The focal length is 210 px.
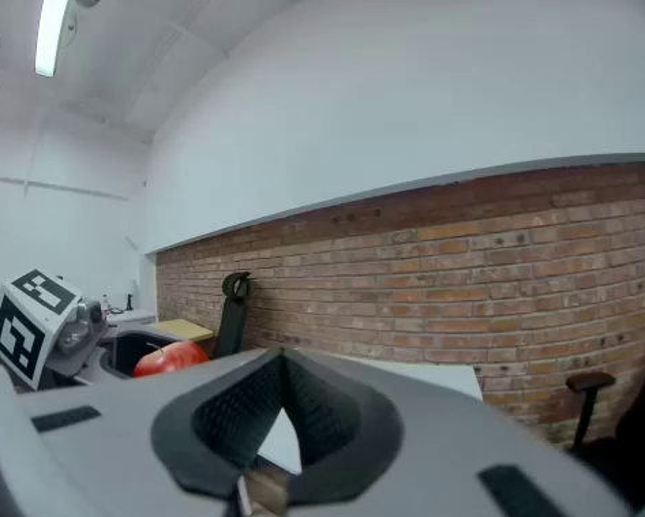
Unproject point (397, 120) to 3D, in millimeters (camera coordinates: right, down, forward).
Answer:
(283, -491, 649)

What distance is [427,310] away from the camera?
2.416 ft

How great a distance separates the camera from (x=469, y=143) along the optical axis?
1.793 ft

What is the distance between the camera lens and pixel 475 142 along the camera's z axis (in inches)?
21.18

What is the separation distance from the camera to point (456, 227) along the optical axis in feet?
2.278

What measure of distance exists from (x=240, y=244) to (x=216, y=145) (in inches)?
27.52

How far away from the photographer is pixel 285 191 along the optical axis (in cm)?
87.7

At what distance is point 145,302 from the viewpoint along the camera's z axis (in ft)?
5.810

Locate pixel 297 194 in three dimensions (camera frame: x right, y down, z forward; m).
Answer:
(-0.101, -0.273, 0.846)

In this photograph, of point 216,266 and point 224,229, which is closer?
point 224,229

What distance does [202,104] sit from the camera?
4.207 feet

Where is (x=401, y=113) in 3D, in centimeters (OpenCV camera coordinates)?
(30.0, -51.7, 64.1)

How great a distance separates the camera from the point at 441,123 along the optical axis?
0.582 m

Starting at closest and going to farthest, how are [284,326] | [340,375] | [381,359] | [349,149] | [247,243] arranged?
[340,375], [349,149], [381,359], [284,326], [247,243]

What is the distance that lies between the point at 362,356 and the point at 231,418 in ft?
2.881

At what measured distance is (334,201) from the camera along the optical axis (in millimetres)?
802

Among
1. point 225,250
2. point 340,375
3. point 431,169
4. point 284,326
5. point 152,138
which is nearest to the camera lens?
point 340,375

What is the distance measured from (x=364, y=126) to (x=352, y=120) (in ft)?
0.205

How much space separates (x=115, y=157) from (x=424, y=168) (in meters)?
2.982

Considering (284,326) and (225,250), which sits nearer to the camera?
(284,326)

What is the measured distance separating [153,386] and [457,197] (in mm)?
888

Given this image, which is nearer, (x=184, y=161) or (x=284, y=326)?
(x=284, y=326)

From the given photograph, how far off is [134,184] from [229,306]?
83.55 inches
